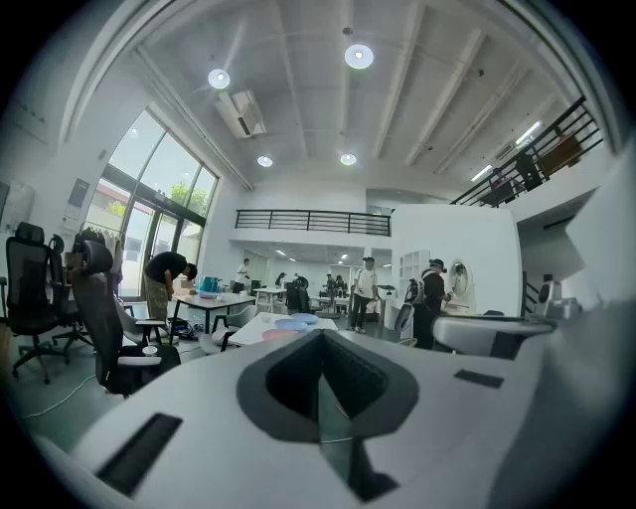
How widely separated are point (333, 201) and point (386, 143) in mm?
3085

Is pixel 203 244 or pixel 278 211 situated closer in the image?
pixel 203 244

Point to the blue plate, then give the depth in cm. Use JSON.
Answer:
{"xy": [297, 323], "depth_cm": 112.2}

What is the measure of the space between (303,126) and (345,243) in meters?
4.277

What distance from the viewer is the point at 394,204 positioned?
6.713 meters

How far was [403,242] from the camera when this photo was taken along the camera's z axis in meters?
3.988

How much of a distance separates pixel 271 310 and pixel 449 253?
3.839 m

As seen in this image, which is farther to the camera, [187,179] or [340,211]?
[340,211]

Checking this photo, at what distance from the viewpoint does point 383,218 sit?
5.374 m

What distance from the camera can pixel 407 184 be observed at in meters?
5.243

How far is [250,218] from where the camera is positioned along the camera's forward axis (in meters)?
5.637

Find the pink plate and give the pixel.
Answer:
[281,334]

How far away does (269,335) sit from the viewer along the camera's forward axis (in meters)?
0.787

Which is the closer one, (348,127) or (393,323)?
(393,323)

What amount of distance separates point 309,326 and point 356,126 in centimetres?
597.0

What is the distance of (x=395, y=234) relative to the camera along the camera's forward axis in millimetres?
4604

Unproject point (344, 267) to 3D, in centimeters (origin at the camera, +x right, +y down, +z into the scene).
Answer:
(145.1, 61.3, 845.0)

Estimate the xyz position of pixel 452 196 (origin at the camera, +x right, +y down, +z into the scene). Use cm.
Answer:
(583.3, -266.2, 499.8)

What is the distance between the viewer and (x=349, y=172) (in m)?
5.505
